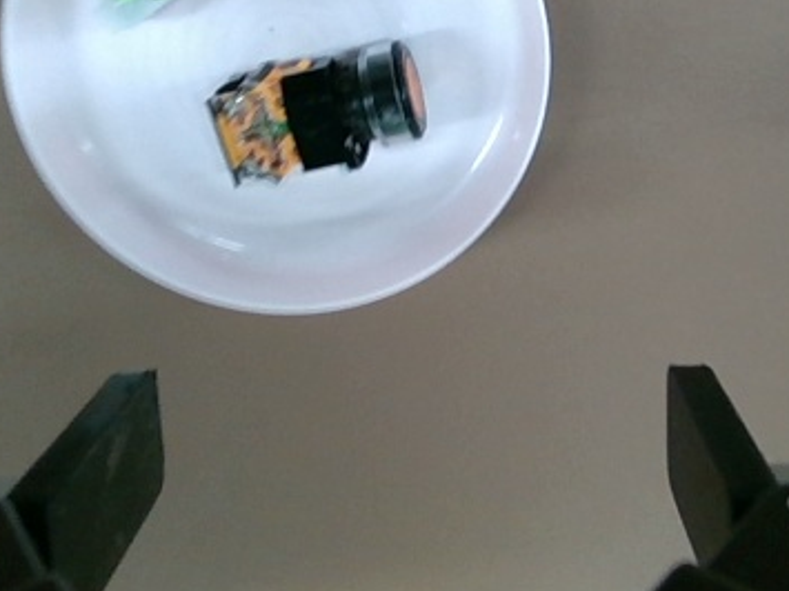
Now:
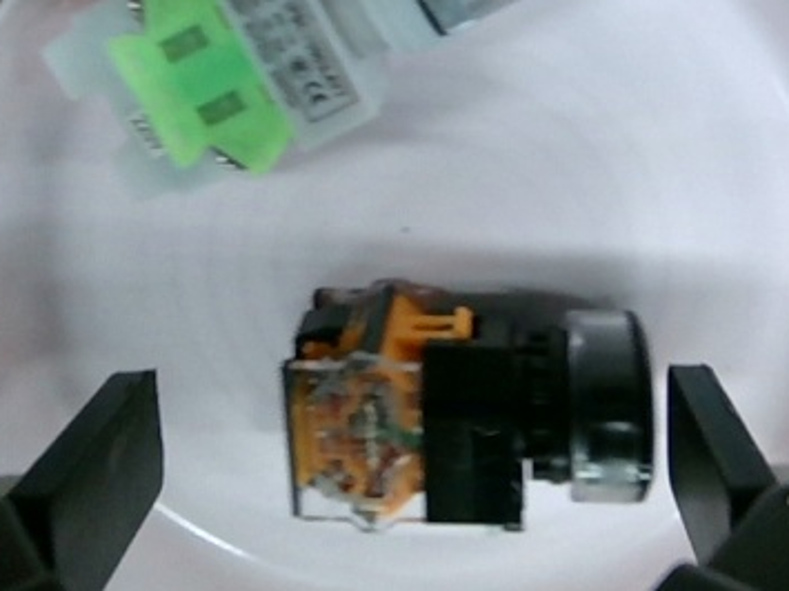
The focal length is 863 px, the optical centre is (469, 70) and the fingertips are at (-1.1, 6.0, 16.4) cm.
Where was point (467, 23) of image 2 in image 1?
out of view
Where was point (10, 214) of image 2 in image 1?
[54, 61]
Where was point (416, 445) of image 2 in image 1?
[287, 128]
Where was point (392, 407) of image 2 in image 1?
[269, 110]
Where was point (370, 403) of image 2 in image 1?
[259, 112]
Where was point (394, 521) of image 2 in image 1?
[289, 175]
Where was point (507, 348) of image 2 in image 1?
[325, 68]
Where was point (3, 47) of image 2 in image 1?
out of view
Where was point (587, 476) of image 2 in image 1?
[380, 123]
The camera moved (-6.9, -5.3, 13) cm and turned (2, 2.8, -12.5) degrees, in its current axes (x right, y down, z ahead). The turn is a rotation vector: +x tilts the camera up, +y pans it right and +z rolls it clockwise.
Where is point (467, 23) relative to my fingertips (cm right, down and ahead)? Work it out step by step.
In image 1: out of view, so can't triangulate
Depth: about 14.5 cm
Right of the camera = (x - centre x) * depth / focal length = (467 - 469) * 14.5 / 863 = 0.0 cm
Down from the camera = (y - centre y) * depth / focal length = (23 - 70) * 14.5 / 863 = -0.8 cm
From the fingertips = (right, down, depth) - fingertips = (0.0, -0.8, 14.5) - (-1.1, 6.0, 16.4) = (1.1, -6.8, -1.9) cm
Between the fingers? no
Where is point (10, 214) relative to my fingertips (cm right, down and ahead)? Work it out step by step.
In image 1: (54, 61)
Lens distortion: small
Without the rotation = (54, 61) rotated by (-2, -2.8, 12.5) degrees = (11, -5)
Disparity in y = -5 - 214 = -219 px
Pixels from centre = -5 - 70 = -75 px
Depth = (focal length * move down - pixels from centre * move ahead) / disparity = (863 * (-5.3) - (-75) * 13) / (-219) = (-4573.9 - (-975)) / (-219) = -3598.9 / (-219) = 16.4 cm
Right of the camera = (x - centre x) * depth / focal length = (10 - 469) * 16.4 / 863 = -8.7 cm
Down from the camera = (y - centre y) * depth / focal length = (214 - 70) * 16.4 / 863 = 2.7 cm
From the fingertips = (right, down, depth) - fingertips = (-8.7, 2.7, 16.4) - (-1.1, 6.0, 16.4) = (-7.6, -3.3, 0.0) cm
Between the fingers? no
